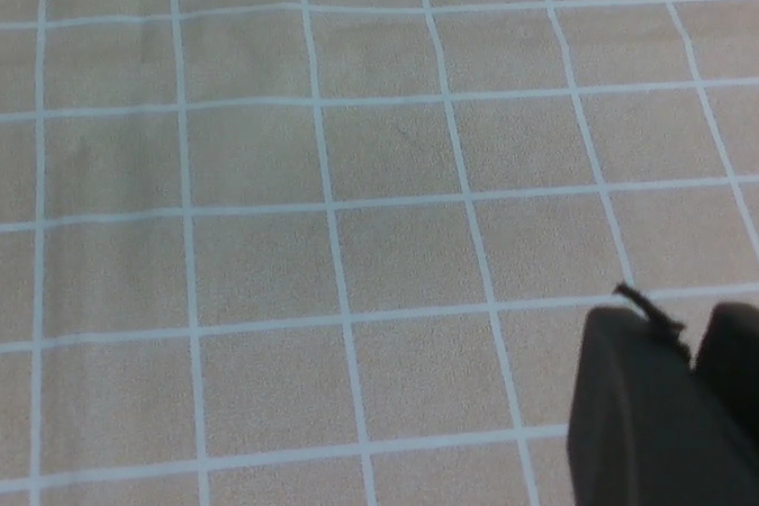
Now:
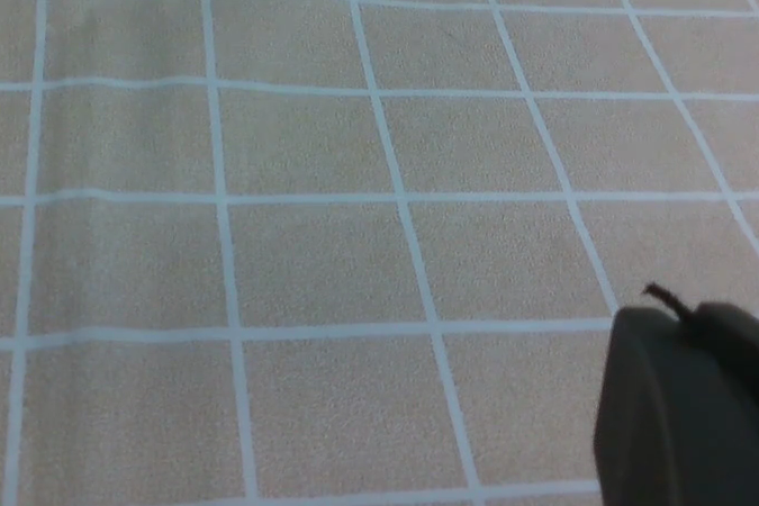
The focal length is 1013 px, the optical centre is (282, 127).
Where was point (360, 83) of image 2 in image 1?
[318, 197]
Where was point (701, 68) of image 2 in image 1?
[631, 153]
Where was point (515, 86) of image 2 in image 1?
[457, 187]
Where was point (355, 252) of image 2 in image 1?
[304, 378]
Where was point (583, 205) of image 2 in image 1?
[502, 315]
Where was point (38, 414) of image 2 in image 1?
out of view
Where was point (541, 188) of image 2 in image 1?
[468, 300]
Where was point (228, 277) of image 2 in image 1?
[198, 409]
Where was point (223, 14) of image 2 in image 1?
[198, 130]
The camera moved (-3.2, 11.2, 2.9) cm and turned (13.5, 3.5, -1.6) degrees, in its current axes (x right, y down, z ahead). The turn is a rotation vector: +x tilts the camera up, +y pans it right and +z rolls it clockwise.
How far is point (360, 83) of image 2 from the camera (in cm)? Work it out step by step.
Same point in image 1: (318, 197)
Lens distortion: small
With the camera's turn undone = (318, 197) rotated by (-13.5, -3.5, 1.6) degrees = (251, 446)
Parallax in y = 446 - 83 = 363 px
Pixels from centre = 446 - 127 = 319 px
Depth = (focal length · move down - pixels from centre · move ahead) / parallax = (1013 · 11.2 - 319 · 2.9) / 363 = (11345.6 - 925.1) / 363 = 10420.5 / 363 = 28.7 cm
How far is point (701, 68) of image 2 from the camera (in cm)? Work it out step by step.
Same point in image 1: (631, 153)
Lens distortion: small
With the camera's turn undone = (631, 153) rotated by (-13.5, -3.5, 1.6) degrees = (570, 404)
Parallax in y = 404 - 68 = 336 px
Pixels from centre = 404 - 127 = 277 px
Depth = (focal length · move down - pixels from centre · move ahead) / parallax = (1013 · 11.2 - 277 · 2.9) / 336 = (11345.6 - 803.3) / 336 = 10542.3 / 336 = 31.4 cm
